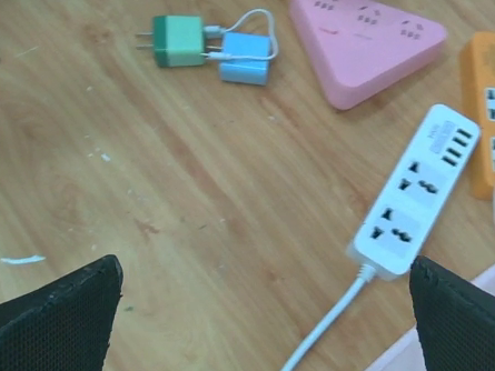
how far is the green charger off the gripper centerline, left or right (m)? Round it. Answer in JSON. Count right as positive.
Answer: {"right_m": -0.09}
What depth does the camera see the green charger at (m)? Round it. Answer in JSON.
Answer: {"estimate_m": 0.43}
